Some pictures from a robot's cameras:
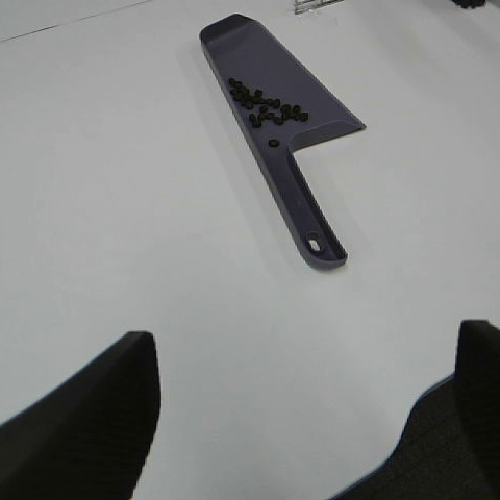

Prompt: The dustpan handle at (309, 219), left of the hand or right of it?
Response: right

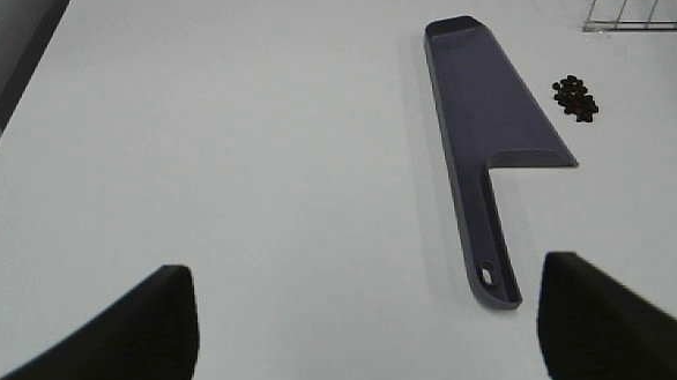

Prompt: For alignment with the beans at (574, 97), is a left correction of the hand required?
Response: no

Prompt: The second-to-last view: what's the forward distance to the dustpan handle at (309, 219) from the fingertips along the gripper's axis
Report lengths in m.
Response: 0.280

